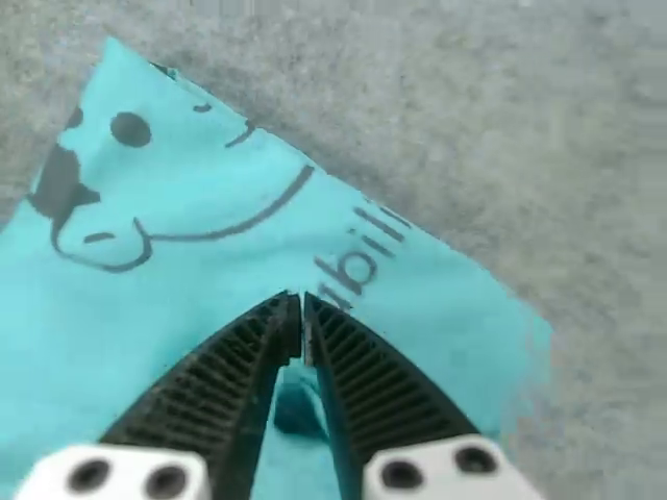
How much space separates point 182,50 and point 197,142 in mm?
35

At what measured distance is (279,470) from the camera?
16.3 cm

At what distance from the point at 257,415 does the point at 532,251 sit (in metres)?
0.131

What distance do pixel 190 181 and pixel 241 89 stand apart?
0.126 ft

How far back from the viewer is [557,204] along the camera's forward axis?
0.590 ft

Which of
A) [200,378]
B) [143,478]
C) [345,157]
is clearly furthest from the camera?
[345,157]

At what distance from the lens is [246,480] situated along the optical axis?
92 millimetres

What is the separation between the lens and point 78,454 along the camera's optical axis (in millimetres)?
75

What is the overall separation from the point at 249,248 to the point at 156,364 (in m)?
0.049

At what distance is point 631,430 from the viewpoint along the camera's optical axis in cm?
20.5

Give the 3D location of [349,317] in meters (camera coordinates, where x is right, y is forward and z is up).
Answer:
(0.005, 0.117, -0.018)

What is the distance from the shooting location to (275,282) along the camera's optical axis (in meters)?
0.152

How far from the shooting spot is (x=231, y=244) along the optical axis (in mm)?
151

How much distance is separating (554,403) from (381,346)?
131 millimetres

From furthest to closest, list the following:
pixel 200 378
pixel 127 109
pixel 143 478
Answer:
pixel 127 109, pixel 200 378, pixel 143 478

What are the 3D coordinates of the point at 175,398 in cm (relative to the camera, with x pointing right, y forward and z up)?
(-2.9, 9.1, -3.0)

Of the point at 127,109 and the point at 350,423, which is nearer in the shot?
the point at 350,423

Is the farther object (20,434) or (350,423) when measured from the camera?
(20,434)

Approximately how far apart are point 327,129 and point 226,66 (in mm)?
40

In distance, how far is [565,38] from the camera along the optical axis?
6.58 inches

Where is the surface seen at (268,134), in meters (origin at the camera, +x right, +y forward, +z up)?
(-0.019, 0.152, 0.035)

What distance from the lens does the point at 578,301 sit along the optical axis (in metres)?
0.189
